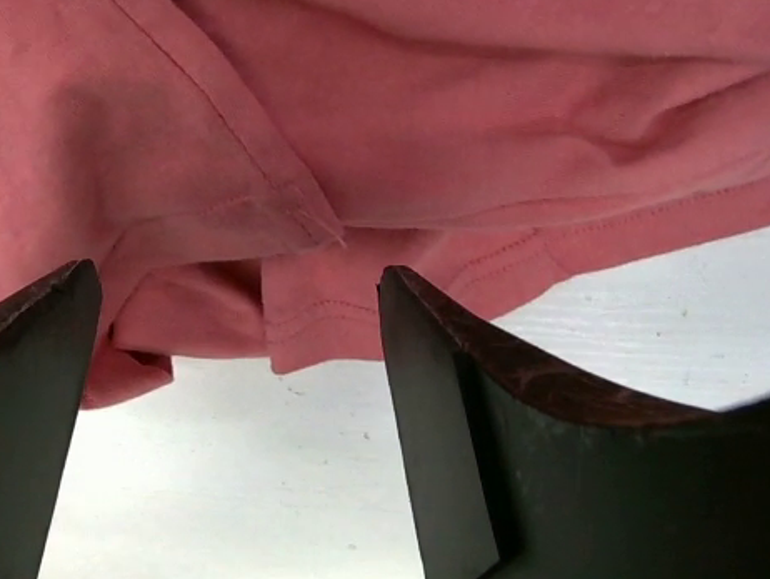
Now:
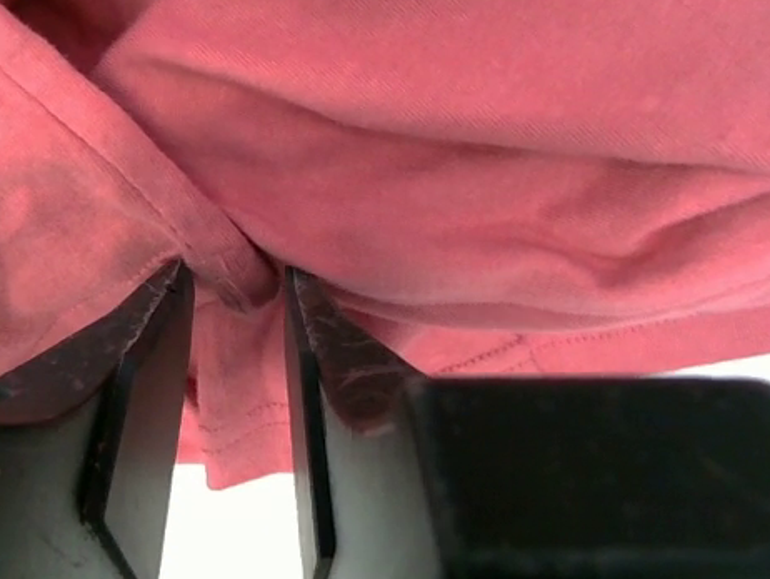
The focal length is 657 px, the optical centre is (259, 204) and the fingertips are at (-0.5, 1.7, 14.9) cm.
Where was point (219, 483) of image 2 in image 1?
[283, 368]
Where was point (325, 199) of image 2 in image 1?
[383, 110]
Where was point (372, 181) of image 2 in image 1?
[422, 89]
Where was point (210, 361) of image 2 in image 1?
[275, 266]
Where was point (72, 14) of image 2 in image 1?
out of view
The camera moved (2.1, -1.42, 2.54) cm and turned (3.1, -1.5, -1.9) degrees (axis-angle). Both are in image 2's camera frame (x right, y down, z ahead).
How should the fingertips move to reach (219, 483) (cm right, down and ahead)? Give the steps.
Match in image 1: (283, 368)
Lens distortion: small
Without the rotation = (283, 368) rotated by (-3.1, 1.5, 1.9) degrees = (295, 408)
Shift in x = 295 − 219 = 76 px
Pixels from centre = 295 − 259 = 36 px
Depth = (focal length × move right − pixels from centre × move ahead) ÷ shift = (657 × 2.1 − 36 × 2.54) ÷ 76 = (1379.7 − 91.44) ÷ 76 = 1288.26 ÷ 76 = 17.0 cm
Right of the camera = (x − centre x) × depth ÷ focal length = (219 − 259) × 17.0 ÷ 657 = -1.0 cm
Down from the camera = (y − centre y) × depth ÷ focal length = (483 − 204) × 17.0 ÷ 657 = 7.2 cm
Offset = (right, down, depth) − fingertips = (-1.0, 7.2, 17.0) − (-0.5, 1.7, 14.9) = (-0.5, 5.5, 2.1) cm
Is that point where the fingertips would close? no
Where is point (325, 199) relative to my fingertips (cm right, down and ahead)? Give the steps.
Match in image 1: (383, 110)
Lens distortion: small
Without the rotation = (383, 110) rotated by (-3.1, 1.5, 1.9) degrees = (403, 150)
Shift in x = 403 − 325 = 78 px
Pixels from centre = 403 − 259 = 144 px
Depth = (focal length × move right − pixels from centre × move ahead) ÷ shift = (657 × 2.1 − 144 × 2.54) ÷ 78 = (1379.7 − 365.76) ÷ 78 = 1013.94 ÷ 78 = 13.0 cm
Right of the camera = (x − centre x) × depth ÷ focal length = (325 − 259) × 13.0 ÷ 657 = 1.3 cm
Down from the camera = (y − centre y) × depth ÷ focal length = (199 − 204) × 13.0 ÷ 657 = -0.1 cm
Offset = (right, down, depth) − fingertips = (1.3, -0.1, 13.0) − (-0.5, 1.7, 14.9) = (1.8, -1.8, -1.9) cm
Is that point where the fingertips would close? no
